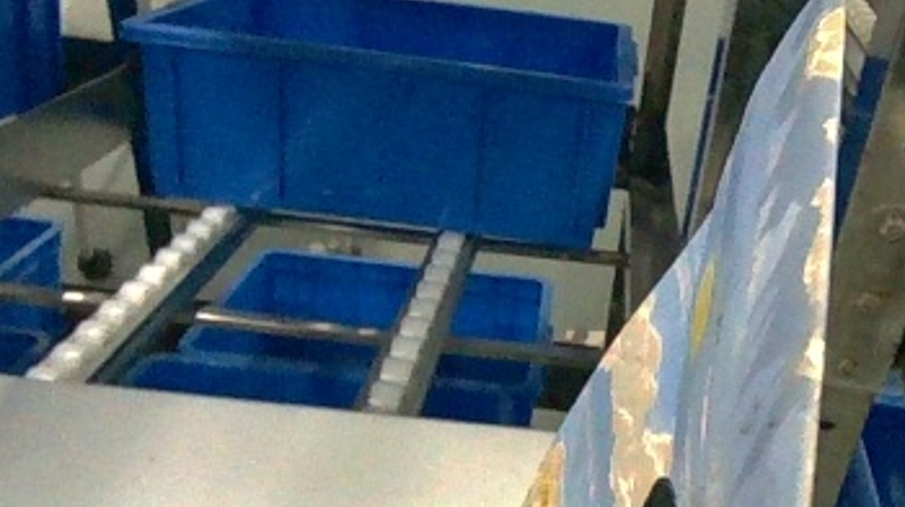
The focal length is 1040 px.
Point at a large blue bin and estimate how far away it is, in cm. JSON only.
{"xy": [448, 117], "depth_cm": 95.8}
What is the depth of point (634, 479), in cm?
13.5
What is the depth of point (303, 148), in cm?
97.7
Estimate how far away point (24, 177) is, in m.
1.018
